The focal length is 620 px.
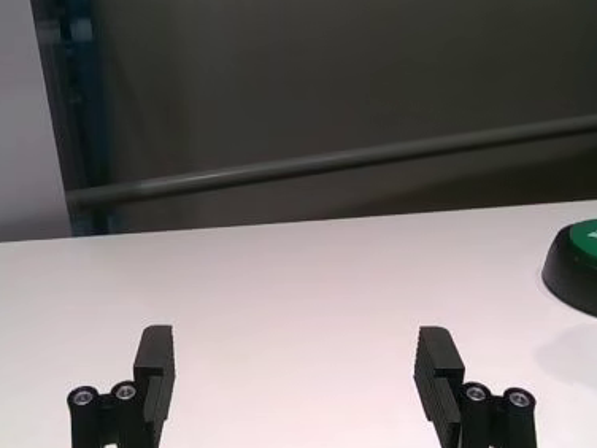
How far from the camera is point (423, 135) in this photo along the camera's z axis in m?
0.979

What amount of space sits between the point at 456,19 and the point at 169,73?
428 mm

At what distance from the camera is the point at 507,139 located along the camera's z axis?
809 mm

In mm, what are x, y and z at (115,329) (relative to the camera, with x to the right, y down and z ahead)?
(-112, 64, 378)

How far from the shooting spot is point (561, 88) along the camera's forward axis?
3.321 ft

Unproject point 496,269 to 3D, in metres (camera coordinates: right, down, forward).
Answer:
(0.135, 0.030, 0.437)

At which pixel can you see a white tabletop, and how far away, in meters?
(0, 350), 0.360 meters

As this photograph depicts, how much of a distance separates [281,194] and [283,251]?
0.494 metres

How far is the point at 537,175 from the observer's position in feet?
3.510

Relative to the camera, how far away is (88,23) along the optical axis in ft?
2.522

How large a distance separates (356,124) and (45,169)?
1.808ft

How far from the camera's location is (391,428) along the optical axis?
304mm

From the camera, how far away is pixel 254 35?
32.91 inches

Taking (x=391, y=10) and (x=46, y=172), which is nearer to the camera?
(x=46, y=172)

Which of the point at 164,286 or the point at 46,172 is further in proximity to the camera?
the point at 46,172

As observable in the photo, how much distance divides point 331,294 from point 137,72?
0.530m

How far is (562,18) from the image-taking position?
958 millimetres

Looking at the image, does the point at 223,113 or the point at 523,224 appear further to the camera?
the point at 223,113
